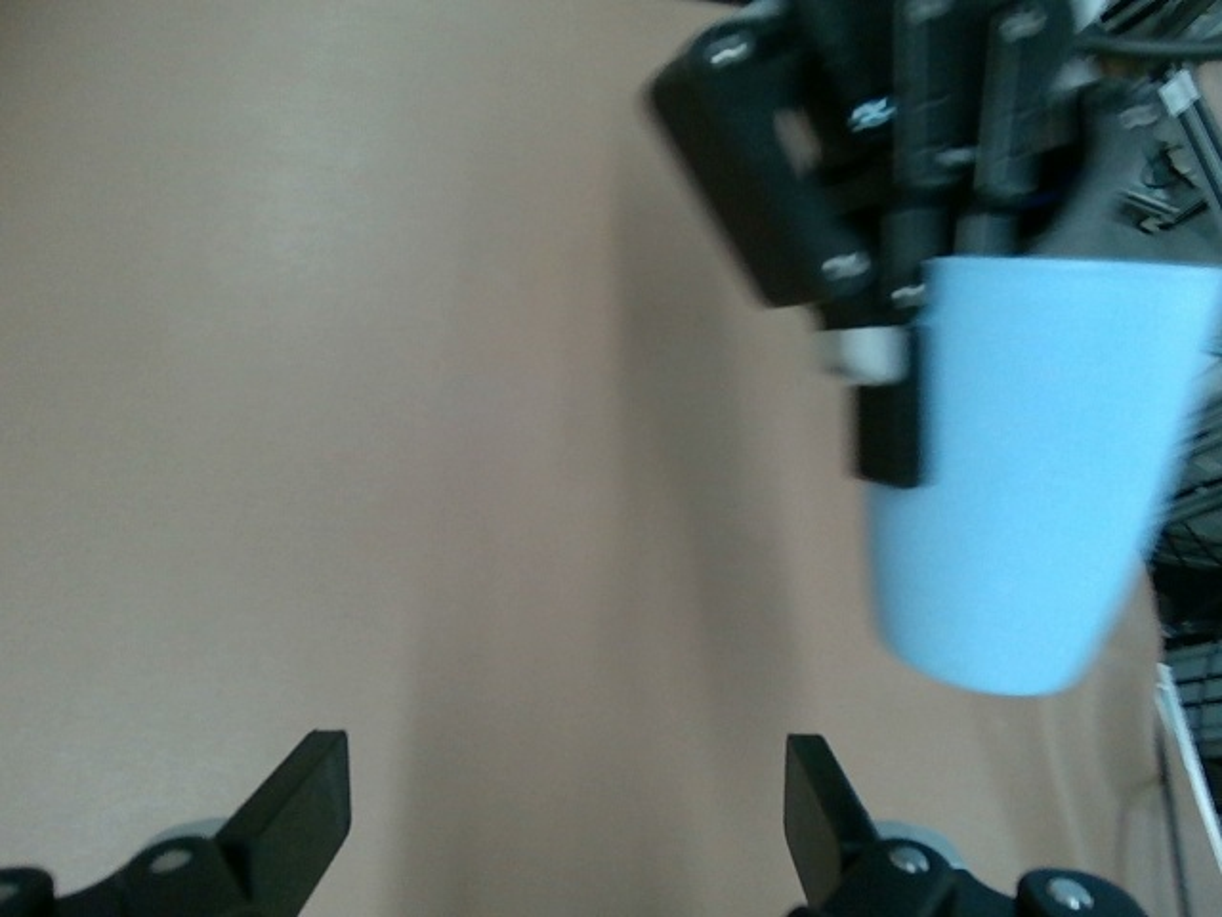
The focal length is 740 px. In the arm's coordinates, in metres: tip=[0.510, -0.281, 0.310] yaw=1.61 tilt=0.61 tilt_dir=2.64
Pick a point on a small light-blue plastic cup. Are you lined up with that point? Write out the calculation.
Small light-blue plastic cup: at (1066, 363)
Going straight down, the gripper lands at: (423, 785)
Error right in the image ≈ 0.090 m
Error up in the image ≈ 0.073 m
Image right, in the arm's axes = (cos(yaw), sin(yaw)) = (cos(1.61), sin(1.61)) = (-0.039, 0.999)
Image up, in the arm's axes = (-sin(yaw), cos(yaw)) = (-0.999, -0.039)
Move = error right × image right + error up × image up = 0.090 × (-0.039, 0.999) + 0.073 × (-0.999, -0.039) = (-0.076, 0.087) m
Target = tip + move = (0.510, -0.281) + (-0.076, 0.087) = (0.434, -0.194) m
Length of the move = √((-0.076)² + 0.087²) = 0.116 m
Lined up (within 0.02 m)? 0.116 ≥ 0.02, so no
